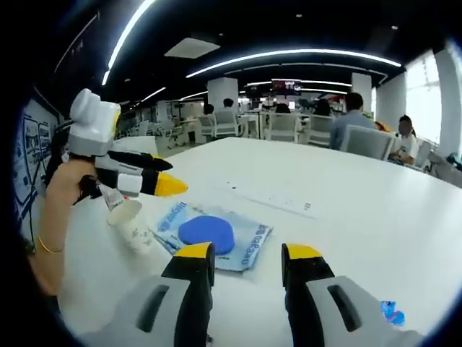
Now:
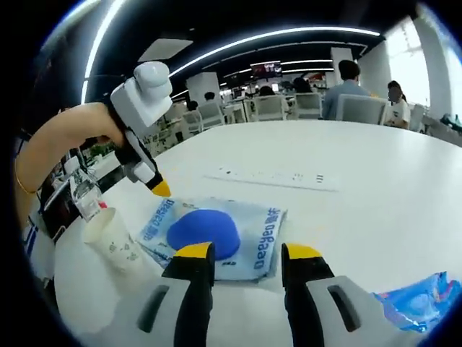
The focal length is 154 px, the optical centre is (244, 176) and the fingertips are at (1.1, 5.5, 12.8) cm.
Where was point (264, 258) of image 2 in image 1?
[249, 258]
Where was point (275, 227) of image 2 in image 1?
[262, 238]
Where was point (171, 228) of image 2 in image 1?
[182, 226]
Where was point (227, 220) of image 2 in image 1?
[227, 227]
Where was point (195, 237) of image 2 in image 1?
[201, 236]
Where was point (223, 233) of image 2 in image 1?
[223, 236]
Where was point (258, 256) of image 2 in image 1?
[245, 256]
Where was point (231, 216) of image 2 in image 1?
[231, 224]
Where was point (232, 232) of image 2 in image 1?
[229, 236]
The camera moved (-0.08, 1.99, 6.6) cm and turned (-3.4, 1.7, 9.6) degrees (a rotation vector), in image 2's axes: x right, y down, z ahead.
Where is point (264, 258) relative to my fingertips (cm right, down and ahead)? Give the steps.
Same point in image 1: (249, 258)
Lens distortion: too large to triangulate
Estimated depth ≈ 13.9 cm
Right of the camera ≈ 2.0 cm
Down from the camera ≈ 8.2 cm
From the fingertips = (right, down, depth) - fingertips = (2.0, 8.2, 13.9) - (1.1, 5.5, 12.8) = (0.9, 2.7, 1.1) cm
Between the fingers? no
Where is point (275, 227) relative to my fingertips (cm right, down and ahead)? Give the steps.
Same point in image 1: (262, 238)
Lens distortion: too large to triangulate
Estimated depth ≈ 17.1 cm
Right of the camera ≈ 3.6 cm
Down from the camera ≈ 5.9 cm
From the fingertips = (right, down, depth) - fingertips = (3.6, 5.9, 17.1) - (1.1, 5.5, 12.8) = (2.5, 0.4, 4.3) cm
Between the fingers? no
